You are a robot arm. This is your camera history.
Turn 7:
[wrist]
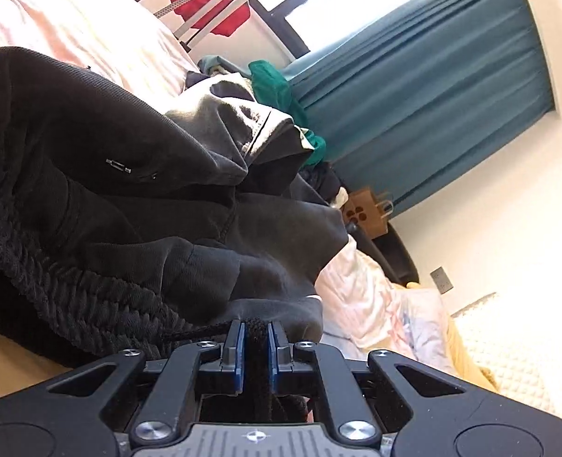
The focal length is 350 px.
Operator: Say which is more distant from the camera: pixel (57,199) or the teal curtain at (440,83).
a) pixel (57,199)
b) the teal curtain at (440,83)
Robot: b
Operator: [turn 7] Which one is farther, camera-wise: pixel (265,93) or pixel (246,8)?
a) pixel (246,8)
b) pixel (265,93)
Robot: b
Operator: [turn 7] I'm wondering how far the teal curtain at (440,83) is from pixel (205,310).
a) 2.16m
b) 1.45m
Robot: a
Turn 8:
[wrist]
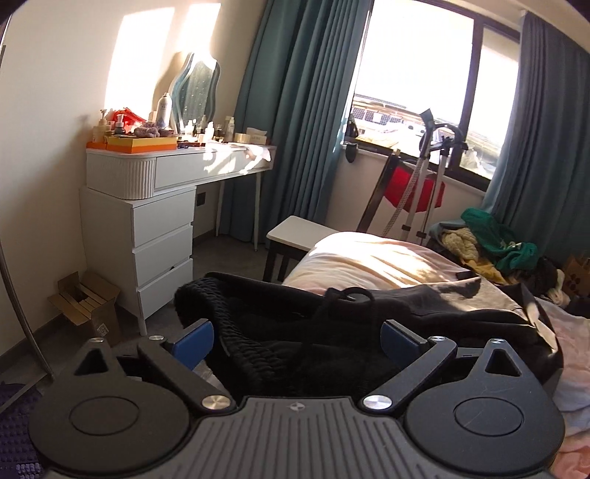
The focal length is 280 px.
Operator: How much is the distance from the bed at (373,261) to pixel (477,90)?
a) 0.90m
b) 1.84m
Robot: b
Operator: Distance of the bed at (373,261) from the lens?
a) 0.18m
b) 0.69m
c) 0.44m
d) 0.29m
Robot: b
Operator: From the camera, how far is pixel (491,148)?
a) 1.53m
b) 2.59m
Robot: a
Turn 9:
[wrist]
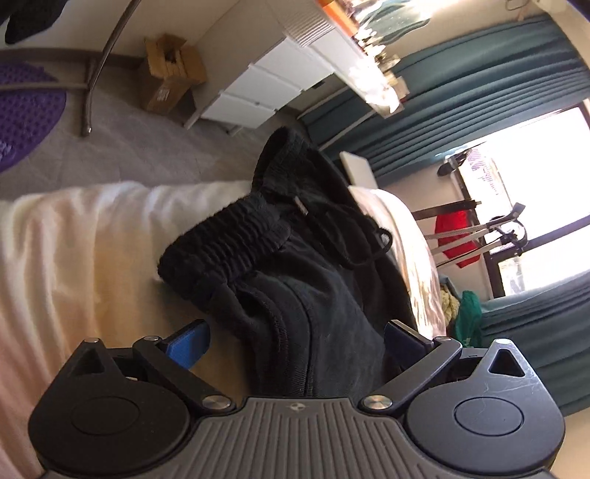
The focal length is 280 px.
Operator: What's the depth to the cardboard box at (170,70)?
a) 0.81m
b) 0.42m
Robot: a
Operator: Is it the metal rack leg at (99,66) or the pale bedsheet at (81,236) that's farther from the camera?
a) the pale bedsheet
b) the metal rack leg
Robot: b
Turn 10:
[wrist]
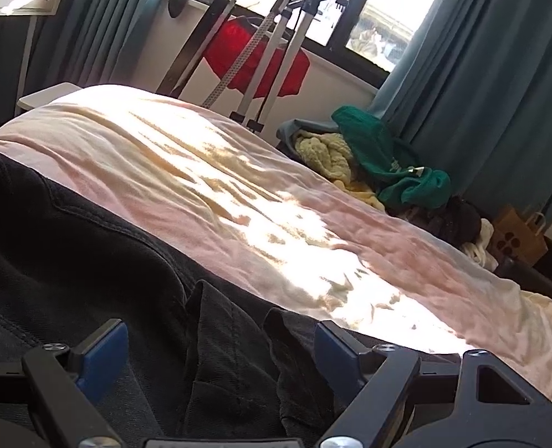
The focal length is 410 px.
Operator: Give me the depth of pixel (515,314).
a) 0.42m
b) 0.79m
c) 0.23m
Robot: b
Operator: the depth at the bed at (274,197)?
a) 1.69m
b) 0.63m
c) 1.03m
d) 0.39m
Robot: b
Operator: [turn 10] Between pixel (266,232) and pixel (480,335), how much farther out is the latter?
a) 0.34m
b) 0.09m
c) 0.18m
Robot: b
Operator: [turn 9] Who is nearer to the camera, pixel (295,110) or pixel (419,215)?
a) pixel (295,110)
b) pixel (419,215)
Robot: b
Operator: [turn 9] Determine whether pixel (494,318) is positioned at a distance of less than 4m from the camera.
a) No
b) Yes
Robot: b
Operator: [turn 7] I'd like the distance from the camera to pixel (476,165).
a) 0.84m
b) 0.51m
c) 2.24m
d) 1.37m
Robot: c
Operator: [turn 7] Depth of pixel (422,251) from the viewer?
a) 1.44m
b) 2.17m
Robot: b
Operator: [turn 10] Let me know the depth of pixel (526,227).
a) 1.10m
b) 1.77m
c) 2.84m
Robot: b
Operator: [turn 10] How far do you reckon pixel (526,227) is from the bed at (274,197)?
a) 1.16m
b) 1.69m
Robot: b
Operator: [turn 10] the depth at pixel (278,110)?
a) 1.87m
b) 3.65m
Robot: a
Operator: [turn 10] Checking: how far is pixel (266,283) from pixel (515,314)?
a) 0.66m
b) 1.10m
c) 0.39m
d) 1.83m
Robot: a
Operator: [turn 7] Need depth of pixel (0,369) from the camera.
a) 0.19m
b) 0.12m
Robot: b
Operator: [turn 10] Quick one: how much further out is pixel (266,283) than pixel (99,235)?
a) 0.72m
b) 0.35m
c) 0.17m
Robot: c
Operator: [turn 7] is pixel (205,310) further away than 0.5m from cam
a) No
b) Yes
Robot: a
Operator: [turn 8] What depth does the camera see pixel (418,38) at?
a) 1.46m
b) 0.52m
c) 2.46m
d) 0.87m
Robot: a
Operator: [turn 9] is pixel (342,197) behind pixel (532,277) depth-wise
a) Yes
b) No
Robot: b
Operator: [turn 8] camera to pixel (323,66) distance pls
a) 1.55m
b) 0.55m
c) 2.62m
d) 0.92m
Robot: a
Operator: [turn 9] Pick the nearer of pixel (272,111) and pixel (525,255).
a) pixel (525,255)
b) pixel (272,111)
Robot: b
